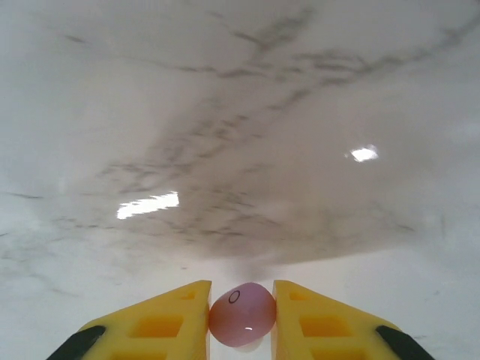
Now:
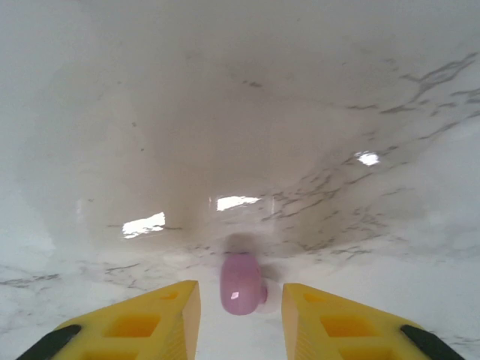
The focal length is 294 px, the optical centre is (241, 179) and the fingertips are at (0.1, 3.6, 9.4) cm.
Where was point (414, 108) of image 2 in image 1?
[257, 72]
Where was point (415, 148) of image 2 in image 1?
[268, 120]
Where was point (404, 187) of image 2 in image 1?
[263, 164]
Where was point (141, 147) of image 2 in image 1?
out of view
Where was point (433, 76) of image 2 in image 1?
[270, 35]
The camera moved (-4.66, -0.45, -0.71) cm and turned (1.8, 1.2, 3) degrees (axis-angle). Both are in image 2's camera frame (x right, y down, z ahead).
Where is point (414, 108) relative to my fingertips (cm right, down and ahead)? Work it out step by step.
Match in image 1: (257, 72)
Lens distortion: small
Without the rotation = (257, 72) rotated by (-1.8, -1.2, -3) degrees = (245, 82)
Parallax in x = 245 - 414 = -169 px
Pixels from centre = 245 - 241 = 4 px
Depth = (focal length * move right - pixels from centre * move ahead) / parallax = (294 * (-4.66) - 4 * (-0.71)) / (-169) = (-1370.04 - (-2.84)) / (-169) = -1367.2 / (-169) = 8.1 cm
Right of the camera = (x - centre x) * depth / focal length = (414 - 241) * 8.1 / 294 = 4.8 cm
Down from the camera = (y - centre y) * depth / focal length = (108 - 179) * 8.1 / 294 = -2.0 cm
Offset = (right, down, depth) - fingertips = (4.8, -2.0, 8.1) - (0.1, 3.6, 9.4) = (4.7, -5.6, -1.3) cm
Is that point where the fingertips would close? no
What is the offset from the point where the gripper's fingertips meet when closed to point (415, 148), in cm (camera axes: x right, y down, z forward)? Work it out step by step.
Match in image 1: (268, 120)
Lens distortion: small
Without the rotation = (268, 120) rotated by (-1.8, -1.2, -3) degrees = (259, 128)
Parallax in x = 259 - 415 = -156 px
Pixels from centre = 259 - 241 = 18 px
Depth = (focal length * move right - pixels from centre * move ahead) / parallax = (294 * (-4.66) - 18 * (-0.71)) / (-156) = (-1370.04 - (-12.78)) / (-156) = -1357.26 / (-156) = 8.7 cm
Right of the camera = (x - centre x) * depth / focal length = (415 - 241) * 8.7 / 294 = 5.1 cm
Down from the camera = (y - centre y) * depth / focal length = (148 - 179) * 8.7 / 294 = -0.9 cm
Offset = (right, down, depth) - fingertips = (5.1, -0.9, 8.7) - (0.1, 3.6, 9.4) = (5.0, -4.5, -0.7) cm
Is that point where the fingertips would close? no
